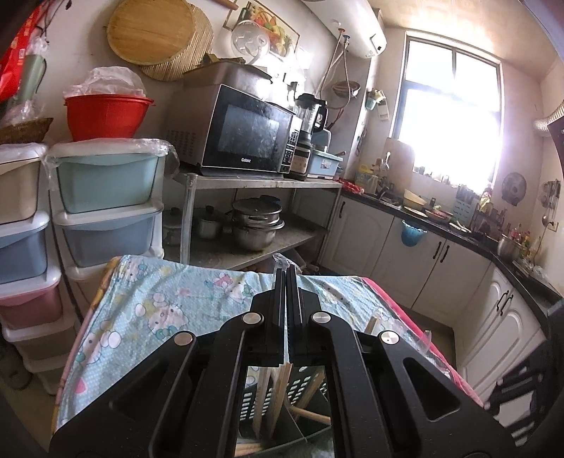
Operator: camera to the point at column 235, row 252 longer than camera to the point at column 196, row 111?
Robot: Yes.
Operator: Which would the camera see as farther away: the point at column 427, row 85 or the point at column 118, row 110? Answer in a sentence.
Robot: The point at column 427, row 85 is deeper.
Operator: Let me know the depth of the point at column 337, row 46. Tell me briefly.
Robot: Somewhere near 1162 millimetres.
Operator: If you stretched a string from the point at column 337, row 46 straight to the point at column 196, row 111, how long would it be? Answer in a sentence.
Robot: It's about 1310 millimetres.
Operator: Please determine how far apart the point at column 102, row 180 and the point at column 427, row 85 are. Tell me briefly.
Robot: Straight line: 2550 millimetres.
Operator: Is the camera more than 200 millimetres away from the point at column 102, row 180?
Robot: Yes.
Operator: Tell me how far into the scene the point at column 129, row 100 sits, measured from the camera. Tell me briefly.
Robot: Estimated at 363 millimetres.
